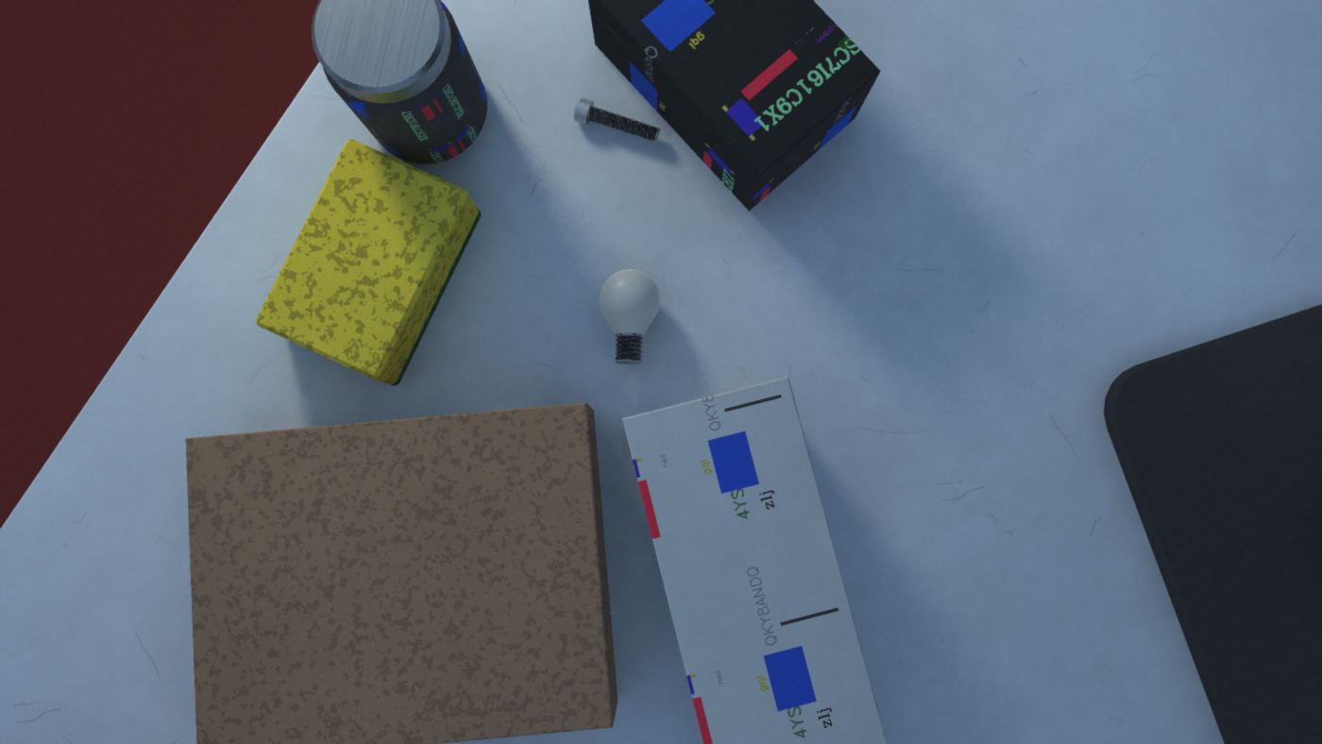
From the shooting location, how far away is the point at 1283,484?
0.47m

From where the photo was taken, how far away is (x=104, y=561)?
482mm

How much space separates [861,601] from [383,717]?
0.758 feet

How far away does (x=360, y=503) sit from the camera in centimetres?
43.4

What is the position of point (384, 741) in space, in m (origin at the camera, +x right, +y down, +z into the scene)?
(-0.121, 0.162, 0.423)

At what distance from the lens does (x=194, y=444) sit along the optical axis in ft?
1.43

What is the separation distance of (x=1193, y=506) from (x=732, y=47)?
31.5 cm

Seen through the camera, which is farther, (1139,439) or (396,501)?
(1139,439)

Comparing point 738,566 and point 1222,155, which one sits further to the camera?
point 1222,155

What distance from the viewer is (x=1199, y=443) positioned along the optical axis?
47.8cm

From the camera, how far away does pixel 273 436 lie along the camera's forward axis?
1.435 feet

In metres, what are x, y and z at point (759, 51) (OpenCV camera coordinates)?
(0.046, -0.148, 0.446)

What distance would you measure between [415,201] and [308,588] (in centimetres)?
18.5

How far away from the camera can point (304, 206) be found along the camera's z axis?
50.1cm

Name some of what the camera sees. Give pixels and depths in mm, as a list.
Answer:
- jar (402, 74): 410 mm
- bolt (613, 120): 497 mm

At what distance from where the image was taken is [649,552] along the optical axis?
482 millimetres

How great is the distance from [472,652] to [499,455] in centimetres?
8.8

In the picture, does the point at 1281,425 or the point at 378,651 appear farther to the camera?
the point at 1281,425
